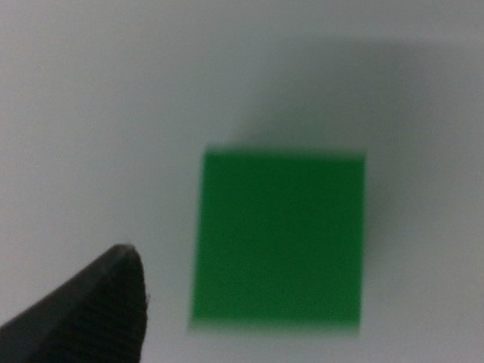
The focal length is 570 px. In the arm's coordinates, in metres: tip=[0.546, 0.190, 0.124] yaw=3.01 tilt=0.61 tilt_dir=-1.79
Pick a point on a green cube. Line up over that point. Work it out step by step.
Green cube: at (279, 254)
Spot straight below the gripper: (299, 291)
Gap right in the picture ≈ -0.005 m
Gap up in the picture ≈ 0.009 m
Picture right, in the arm's axes = (cos(yaw), sin(yaw)) = (cos(3.01), sin(3.01)) = (-0.991, 0.131)
Picture up, in the arm's axes = (-sin(yaw), cos(yaw)) = (-0.131, -0.991)
Move = gap right × picture right + gap up × picture up = -0.005 × (-0.991, 0.131) + 0.009 × (-0.131, -0.991) = (0.004, -0.010) m
New position = tip + move = (0.546, 0.190) + (0.004, -0.010) = (0.550, 0.180) m
Distance to move = √(0.004² + (-0.010)²) = 0.011 m
Lined up already (within 0.02 m)? 0.011 < 0.02, so yes
